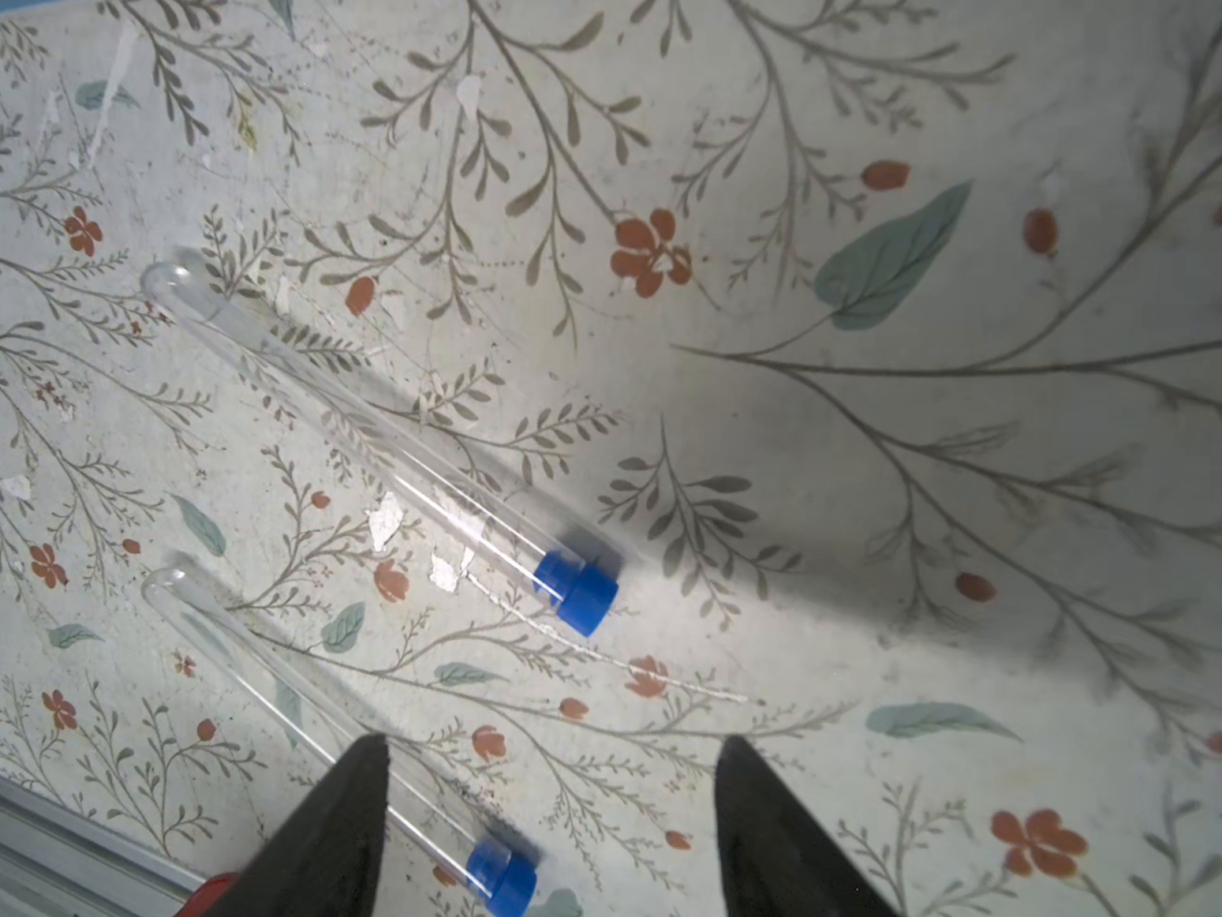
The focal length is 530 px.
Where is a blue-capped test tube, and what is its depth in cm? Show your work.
Position in the image: (429, 481)
Endpoints: (156, 264), (604, 615)
Size in the image = √((604 − 156)² + (615 − 264)²) = 569 px
Actual size ≈ 16.4 cm
Distance from the camera = focal length × actual size / size in the image = 530 × 16.4 / 569 = 15.3 cm
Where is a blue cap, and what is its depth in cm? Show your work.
Position in the image: (502, 870)
Endpoints: (467, 862), (530, 901)
Size in the image = √((530 − 467)² + (901 − 862)²) = 74 px
Actual size ≈ 2.2 cm
Distance from the camera = focal length × actual size / size in the image = 530 × 2.2 / 74 = 15.8 cm
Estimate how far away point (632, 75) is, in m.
0.119
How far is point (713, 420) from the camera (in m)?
0.129
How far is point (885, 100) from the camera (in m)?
0.107
